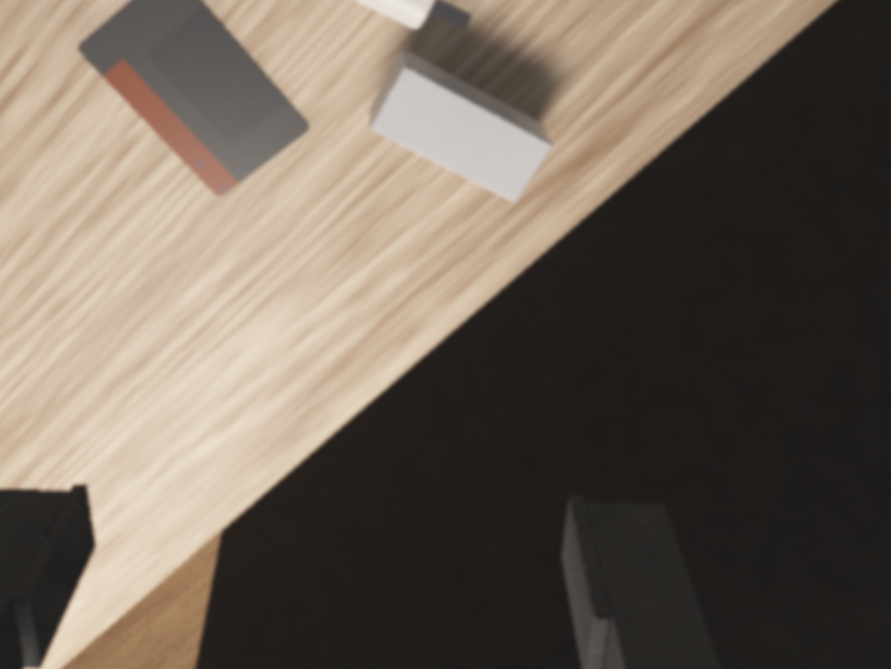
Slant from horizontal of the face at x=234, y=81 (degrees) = 0
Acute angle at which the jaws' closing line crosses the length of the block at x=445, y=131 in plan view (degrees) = 28
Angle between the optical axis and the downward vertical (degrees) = 33
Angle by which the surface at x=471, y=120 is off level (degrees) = 0
